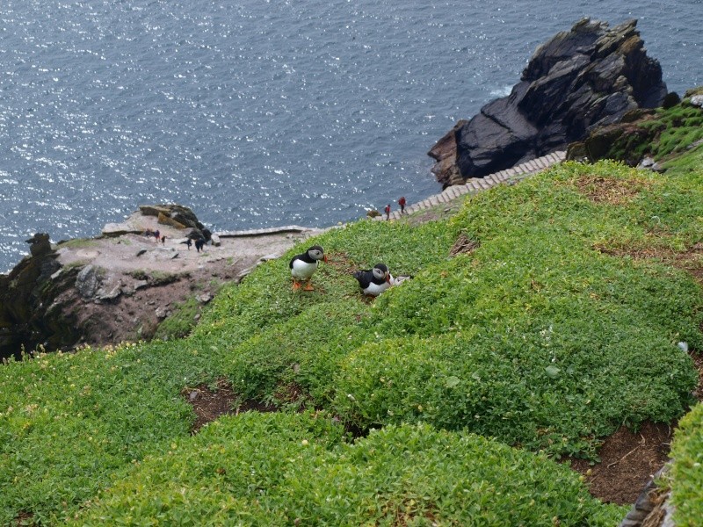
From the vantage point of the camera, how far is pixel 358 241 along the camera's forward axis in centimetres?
2480

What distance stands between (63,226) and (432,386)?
54236 millimetres

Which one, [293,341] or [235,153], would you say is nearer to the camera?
[293,341]

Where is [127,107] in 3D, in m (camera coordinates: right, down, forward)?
(-20.52, -14.31, 75.88)

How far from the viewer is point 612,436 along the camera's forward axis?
13.6 metres

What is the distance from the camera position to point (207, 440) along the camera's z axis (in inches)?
563

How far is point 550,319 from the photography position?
52.4 ft

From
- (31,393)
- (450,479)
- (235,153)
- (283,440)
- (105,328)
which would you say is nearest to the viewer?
(450,479)

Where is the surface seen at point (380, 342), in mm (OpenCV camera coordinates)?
(585, 1612, 16953)

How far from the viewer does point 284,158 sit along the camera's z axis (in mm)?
68688

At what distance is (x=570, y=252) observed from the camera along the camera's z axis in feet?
62.2

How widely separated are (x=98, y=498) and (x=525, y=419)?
7.05 meters

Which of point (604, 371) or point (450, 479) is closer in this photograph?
point (450, 479)

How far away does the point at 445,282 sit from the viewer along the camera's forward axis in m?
18.8

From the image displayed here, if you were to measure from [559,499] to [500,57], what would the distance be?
7175cm

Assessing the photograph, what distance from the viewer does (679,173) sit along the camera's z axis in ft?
102

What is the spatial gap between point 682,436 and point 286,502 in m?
5.48

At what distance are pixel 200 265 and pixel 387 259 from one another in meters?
16.2

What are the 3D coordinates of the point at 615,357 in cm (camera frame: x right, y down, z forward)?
(473, 168, 1480)

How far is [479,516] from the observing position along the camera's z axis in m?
10.9

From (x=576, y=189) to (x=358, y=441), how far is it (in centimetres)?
1263

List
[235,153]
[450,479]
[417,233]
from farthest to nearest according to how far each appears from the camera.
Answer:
[235,153] → [417,233] → [450,479]

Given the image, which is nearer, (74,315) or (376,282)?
(376,282)
